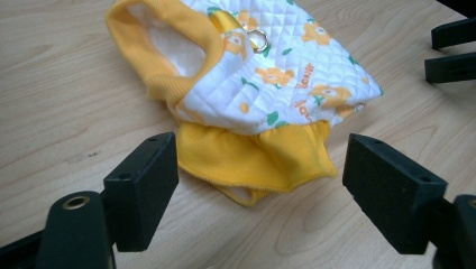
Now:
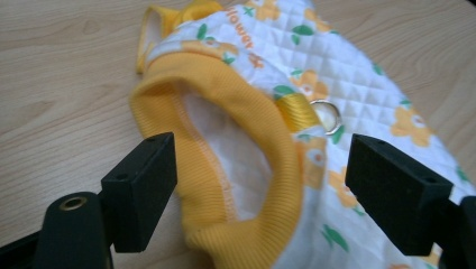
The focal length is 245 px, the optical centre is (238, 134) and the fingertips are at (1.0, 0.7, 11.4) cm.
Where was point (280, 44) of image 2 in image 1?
out of view
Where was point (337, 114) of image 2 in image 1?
[265, 38]
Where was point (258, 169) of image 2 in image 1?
[200, 61]
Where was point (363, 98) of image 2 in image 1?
[282, 22]
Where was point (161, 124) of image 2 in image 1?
[130, 41]
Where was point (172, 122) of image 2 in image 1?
[138, 41]
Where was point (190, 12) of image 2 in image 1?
out of view
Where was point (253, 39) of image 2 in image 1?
out of view
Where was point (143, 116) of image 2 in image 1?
[117, 34]
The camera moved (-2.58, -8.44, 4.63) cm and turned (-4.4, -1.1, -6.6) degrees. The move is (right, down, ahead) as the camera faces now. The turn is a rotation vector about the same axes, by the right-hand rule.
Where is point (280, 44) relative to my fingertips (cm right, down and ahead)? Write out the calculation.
Match in image 1: out of view, so can't triangulate
Estimated depth ≈ 16.6 cm
Right of the camera = (x - centre x) * depth / focal length = (280 - 238) * 16.6 / 245 = 2.8 cm
Down from the camera = (y - centre y) * depth / focal length = (44 - 134) * 16.6 / 245 = -6.1 cm
Offset = (right, down, depth) - fingertips = (2.8, -6.1, 16.6) - (1.0, 0.7, 11.4) = (1.8, -6.8, 5.2) cm
Between the fingers? no
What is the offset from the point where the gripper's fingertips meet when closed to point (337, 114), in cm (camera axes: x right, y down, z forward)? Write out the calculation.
Match in image 1: (265, 38)
Lens distortion: small
With the camera's turn undone = (265, 38) rotated by (4.4, 1.1, 6.6) degrees = (283, 20)
Disparity in y = 20 - 114 = -94 px
Pixels from centre = 20 - 134 = -114 px
Depth = (focal length * move down - pixels from centre * move ahead) / disparity = (245 * (-8.44) - (-114) * 4.63) / (-94) = (-2067.8 - (-527.82)) / (-94) = -1539.98 / (-94) = 16.4 cm
Right of the camera = (x - centre x) * depth / focal length = (337 - 238) * 16.4 / 245 = 6.6 cm
Down from the camera = (y - centre y) * depth / focal length = (114 - 134) * 16.4 / 245 = -1.3 cm
Offset = (right, down, depth) - fingertips = (6.6, -1.3, 16.4) - (1.0, 0.7, 11.4) = (5.6, -2.0, 5.0) cm
Between the fingers? no
